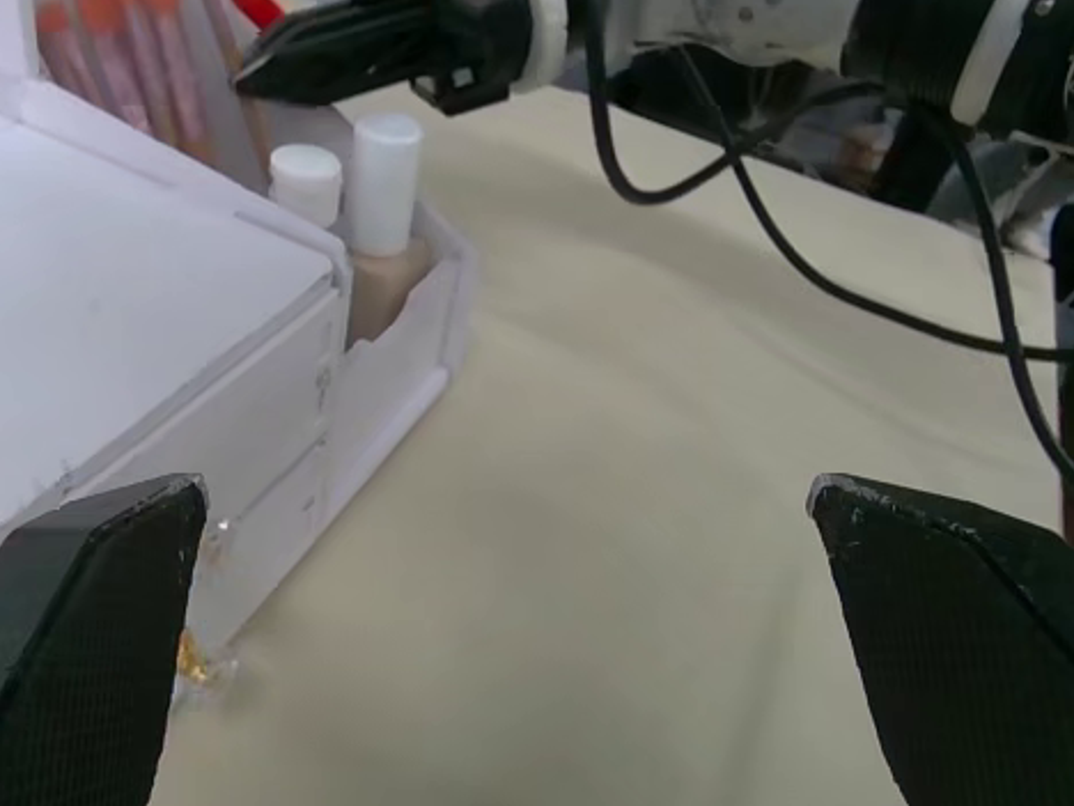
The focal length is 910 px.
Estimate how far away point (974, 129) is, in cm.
30.6
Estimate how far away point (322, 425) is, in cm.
27.0
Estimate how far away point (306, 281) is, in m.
0.23
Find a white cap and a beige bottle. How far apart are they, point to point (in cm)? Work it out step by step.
White cap: pixel (388, 138), depth: about 30.5 cm
Beige bottle: pixel (393, 262), depth: about 33.0 cm
Gap in the image plane: about 3.7 cm
Depth gap = 33.0 - 30.5 = 2.5 cm
Distance = sqrt(gap in the image plane^2 + depth gap^2) = sqrt(3.7^2 + 2.5^2) = 4.5 cm
